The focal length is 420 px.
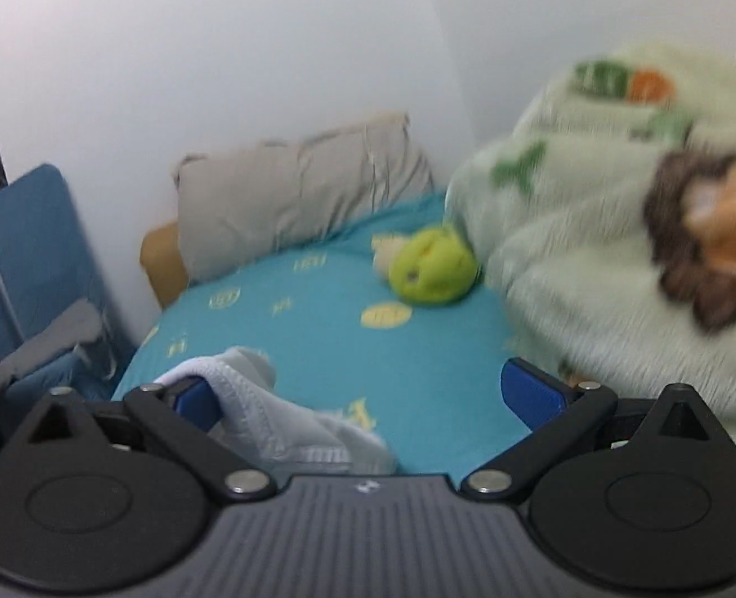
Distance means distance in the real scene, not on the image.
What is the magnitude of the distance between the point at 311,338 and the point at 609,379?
0.427 meters

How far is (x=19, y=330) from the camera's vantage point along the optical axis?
99.8 centimetres

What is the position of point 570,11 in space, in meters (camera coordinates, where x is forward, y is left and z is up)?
(0.645, -0.435, 0.602)

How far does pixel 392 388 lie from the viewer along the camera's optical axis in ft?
1.335

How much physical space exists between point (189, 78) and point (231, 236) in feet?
1.690

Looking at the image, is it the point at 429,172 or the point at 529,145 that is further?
the point at 429,172

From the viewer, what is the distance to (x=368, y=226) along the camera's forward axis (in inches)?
37.52

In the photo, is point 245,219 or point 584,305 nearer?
point 584,305

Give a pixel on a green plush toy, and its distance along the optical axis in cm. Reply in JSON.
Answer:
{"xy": [432, 266], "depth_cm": 55.3}

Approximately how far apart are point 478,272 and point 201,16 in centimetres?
108.9

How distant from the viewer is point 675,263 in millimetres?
155

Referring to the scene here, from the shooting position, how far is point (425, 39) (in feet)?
3.702

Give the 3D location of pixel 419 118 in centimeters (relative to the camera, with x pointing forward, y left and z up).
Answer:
(119.7, -16.1, 56.0)

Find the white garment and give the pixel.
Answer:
[272, 419]

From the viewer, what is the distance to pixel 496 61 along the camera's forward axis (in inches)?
38.32

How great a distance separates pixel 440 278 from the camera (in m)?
0.552

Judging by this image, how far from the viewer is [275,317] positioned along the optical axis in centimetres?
66.8

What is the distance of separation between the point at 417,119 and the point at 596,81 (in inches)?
39.67

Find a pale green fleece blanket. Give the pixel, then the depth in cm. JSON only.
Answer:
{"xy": [615, 253], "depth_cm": 18.3}

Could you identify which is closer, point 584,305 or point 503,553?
point 503,553

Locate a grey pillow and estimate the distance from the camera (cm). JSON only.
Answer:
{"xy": [301, 180], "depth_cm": 97.3}
